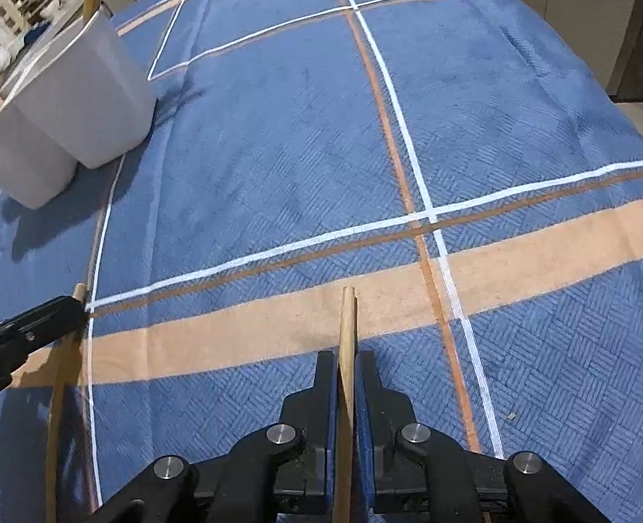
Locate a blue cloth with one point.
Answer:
(346, 125)

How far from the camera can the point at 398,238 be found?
0.483 ft

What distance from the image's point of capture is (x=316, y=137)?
7.17 inches

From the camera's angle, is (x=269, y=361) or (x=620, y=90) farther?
(x=620, y=90)

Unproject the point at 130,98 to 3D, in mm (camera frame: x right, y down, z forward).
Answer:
(-128, -108, 199)

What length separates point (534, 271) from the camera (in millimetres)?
125

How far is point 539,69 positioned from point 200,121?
216mm

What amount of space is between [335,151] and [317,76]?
68 millimetres

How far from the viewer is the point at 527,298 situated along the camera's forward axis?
0.122 metres

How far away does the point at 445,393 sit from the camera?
4.65 inches

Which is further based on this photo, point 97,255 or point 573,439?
point 97,255

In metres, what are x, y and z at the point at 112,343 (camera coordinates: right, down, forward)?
(-0.111, 0.043, 0.166)

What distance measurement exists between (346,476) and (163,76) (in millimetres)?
316

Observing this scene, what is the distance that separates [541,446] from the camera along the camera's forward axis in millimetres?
99

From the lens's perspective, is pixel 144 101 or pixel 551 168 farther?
pixel 144 101

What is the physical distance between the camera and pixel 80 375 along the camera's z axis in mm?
164

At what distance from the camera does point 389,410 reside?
90mm

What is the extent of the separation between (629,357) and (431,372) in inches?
3.29
